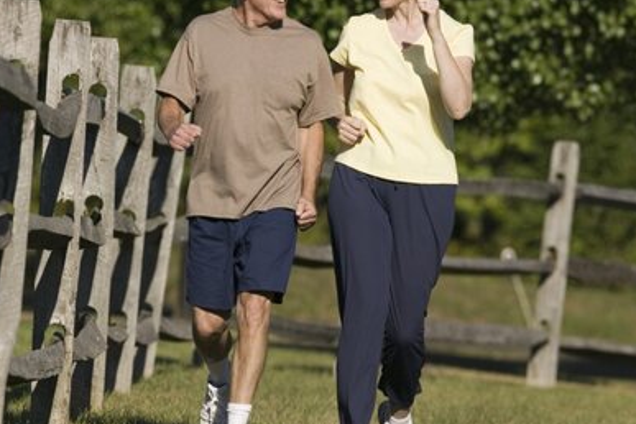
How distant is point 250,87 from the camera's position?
15.7 m

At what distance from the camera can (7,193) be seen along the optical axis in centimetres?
1471

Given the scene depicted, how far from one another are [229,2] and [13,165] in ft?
78.8

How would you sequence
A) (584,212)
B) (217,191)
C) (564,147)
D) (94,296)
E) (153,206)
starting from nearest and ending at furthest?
1. (217,191)
2. (94,296)
3. (153,206)
4. (564,147)
5. (584,212)

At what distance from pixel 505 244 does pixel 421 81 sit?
60.0m

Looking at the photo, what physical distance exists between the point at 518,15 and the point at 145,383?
44.1 feet

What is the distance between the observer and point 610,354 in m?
34.5

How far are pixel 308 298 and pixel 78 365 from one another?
39.6 metres

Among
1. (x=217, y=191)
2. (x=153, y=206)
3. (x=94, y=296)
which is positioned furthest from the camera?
(x=153, y=206)

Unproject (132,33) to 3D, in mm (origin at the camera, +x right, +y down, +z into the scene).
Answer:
(-2008, -1928, 44947)

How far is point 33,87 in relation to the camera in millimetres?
14227

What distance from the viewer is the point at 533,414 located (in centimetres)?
2550

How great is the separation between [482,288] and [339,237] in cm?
5212

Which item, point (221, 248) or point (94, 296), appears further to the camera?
point (94, 296)

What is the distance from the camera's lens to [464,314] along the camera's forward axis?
201 ft

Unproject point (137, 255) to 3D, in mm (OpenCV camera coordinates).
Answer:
(-978, 236, 22497)

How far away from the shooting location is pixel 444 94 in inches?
619

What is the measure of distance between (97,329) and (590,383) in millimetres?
18724

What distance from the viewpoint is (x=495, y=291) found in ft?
220

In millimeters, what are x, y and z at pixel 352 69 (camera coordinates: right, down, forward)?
(135, -558, 16326)

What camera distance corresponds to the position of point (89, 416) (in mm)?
18595

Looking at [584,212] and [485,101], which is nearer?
[485,101]
